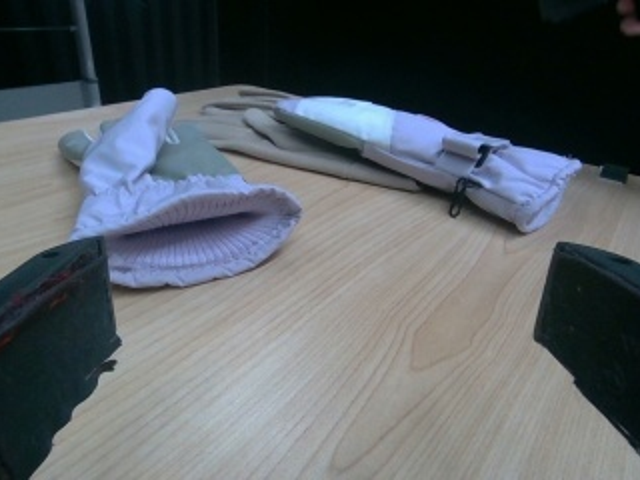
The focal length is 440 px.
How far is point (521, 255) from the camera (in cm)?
26.6
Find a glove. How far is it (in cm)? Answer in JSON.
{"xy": [513, 179], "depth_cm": 28.6}
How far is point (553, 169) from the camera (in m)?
0.292
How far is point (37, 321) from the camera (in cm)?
6.7
